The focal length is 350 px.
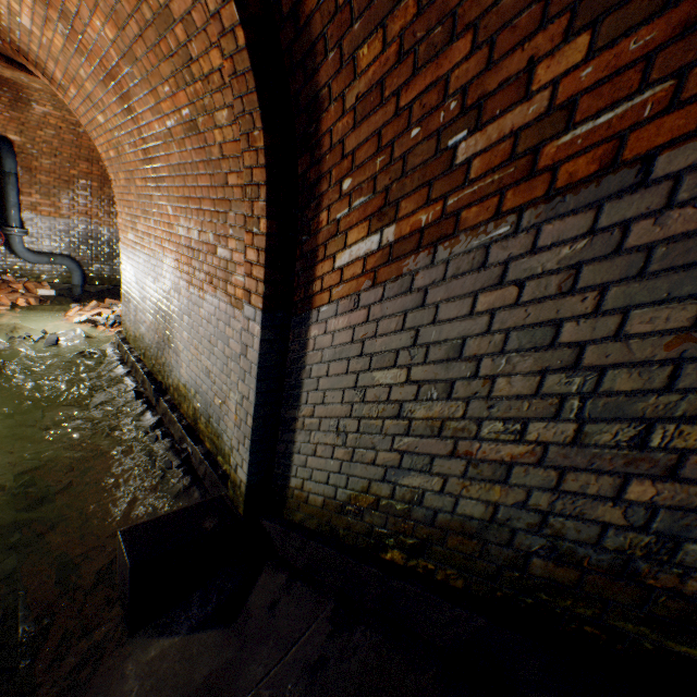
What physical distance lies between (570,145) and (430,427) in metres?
1.15

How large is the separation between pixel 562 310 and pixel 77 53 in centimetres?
502

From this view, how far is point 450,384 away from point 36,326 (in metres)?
8.50

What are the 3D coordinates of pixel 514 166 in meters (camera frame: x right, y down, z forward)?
(0.58, -0.63, 1.21)

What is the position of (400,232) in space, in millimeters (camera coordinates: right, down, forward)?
(236, -529, 1589)

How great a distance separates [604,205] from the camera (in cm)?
104

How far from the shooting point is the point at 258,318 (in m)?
2.18

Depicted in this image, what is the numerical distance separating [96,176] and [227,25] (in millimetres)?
9741

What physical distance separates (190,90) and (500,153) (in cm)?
236

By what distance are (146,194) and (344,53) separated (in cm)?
376

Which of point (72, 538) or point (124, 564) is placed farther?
point (72, 538)

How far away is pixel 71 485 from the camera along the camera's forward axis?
350 cm

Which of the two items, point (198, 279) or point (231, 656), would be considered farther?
point (198, 279)

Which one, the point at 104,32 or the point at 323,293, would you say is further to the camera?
the point at 104,32

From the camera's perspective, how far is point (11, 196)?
757 centimetres

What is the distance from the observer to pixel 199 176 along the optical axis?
298 centimetres

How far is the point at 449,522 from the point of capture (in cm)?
153

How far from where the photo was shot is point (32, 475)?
351 centimetres

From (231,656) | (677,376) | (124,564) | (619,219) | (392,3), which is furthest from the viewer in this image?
(124,564)

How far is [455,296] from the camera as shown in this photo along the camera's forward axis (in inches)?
56.1

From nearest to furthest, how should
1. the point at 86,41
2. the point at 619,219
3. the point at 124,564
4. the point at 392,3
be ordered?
the point at 619,219, the point at 392,3, the point at 124,564, the point at 86,41

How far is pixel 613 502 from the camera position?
3.57 ft

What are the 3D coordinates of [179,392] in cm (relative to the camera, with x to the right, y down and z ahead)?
(-203, 53, 418)
